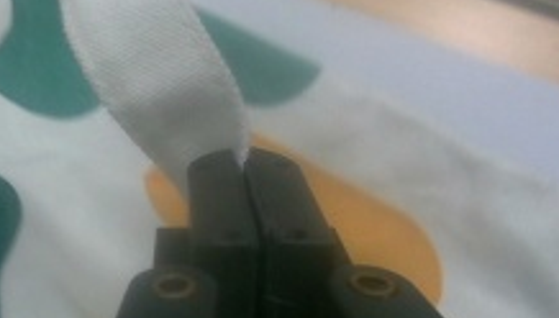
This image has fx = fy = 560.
The spot at (242, 1) sits 33.7 centimetres from the camera.
Of the spot at (11, 162) and the spot at (316, 244), the one in front from the camera's view is the spot at (316, 244).
In the depth comparison of the spot at (437, 188) and the spot at (201, 314), the closer one is the spot at (201, 314).
The camera sees the spot at (375, 19) at a depth of 38.1 centimetres.
The distance from the spot at (316, 244) to the spot at (375, 19) is 32.4 centimetres.
